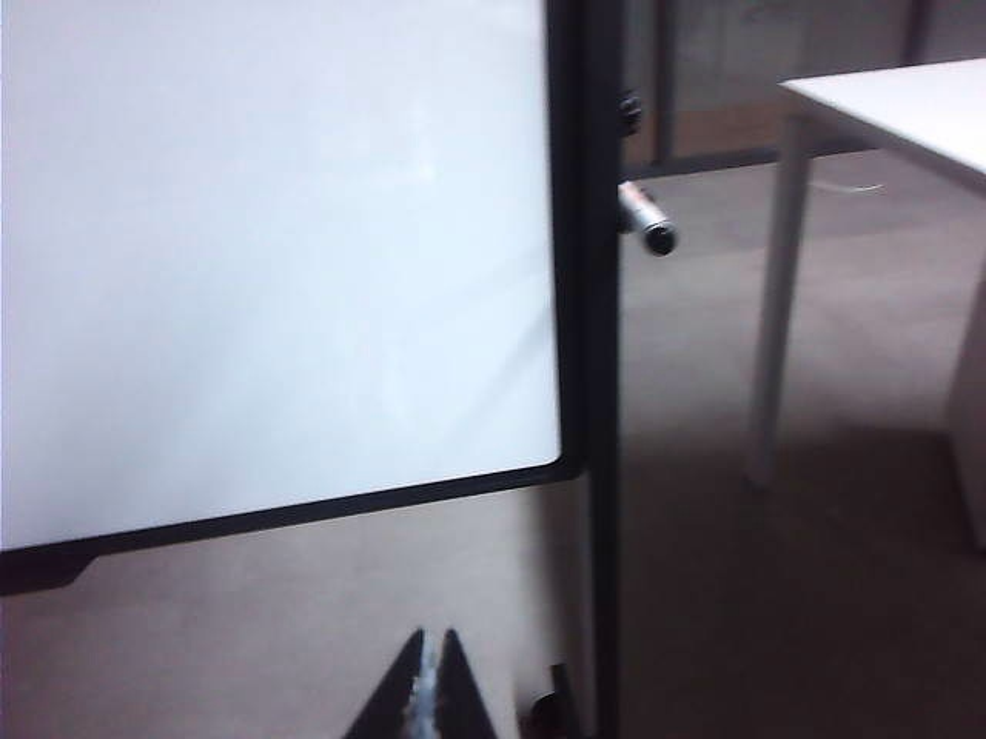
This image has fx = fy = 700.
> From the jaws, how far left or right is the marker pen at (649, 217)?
8.1 cm right
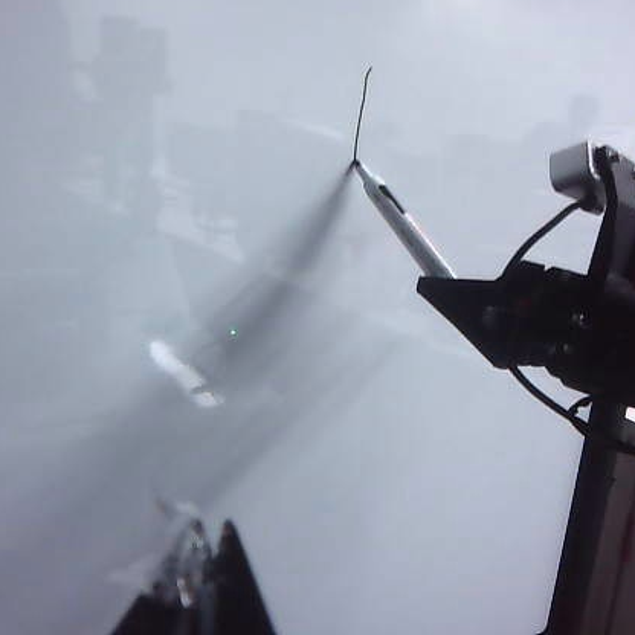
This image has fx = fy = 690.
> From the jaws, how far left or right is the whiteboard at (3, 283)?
13.3 cm left
